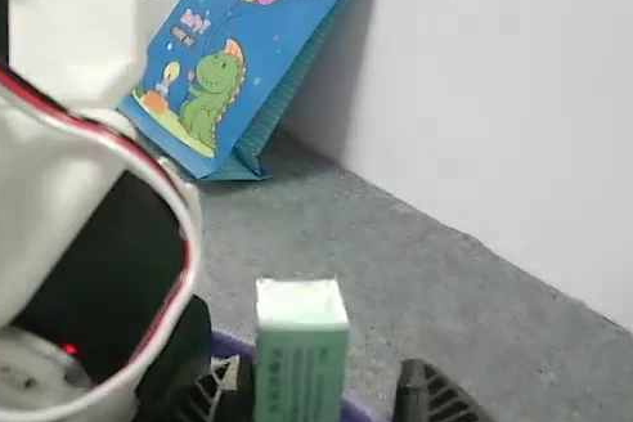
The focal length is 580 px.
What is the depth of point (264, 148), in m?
0.63
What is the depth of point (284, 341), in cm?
10.9
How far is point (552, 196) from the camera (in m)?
0.48
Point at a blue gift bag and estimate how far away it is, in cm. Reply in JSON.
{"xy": [241, 54], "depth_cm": 58.0}
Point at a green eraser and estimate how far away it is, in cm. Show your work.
Location: (301, 416)
Endpoints: (254, 417), (339, 419)
Apparent size = sqrt((339 - 254)**2 + (419 - 417)**2) = 85 px
Real size ~ 1.7 cm
Distance from the camera = focal length * real size / apparent size = 580 * 1.7 / 85 = 11.6 cm
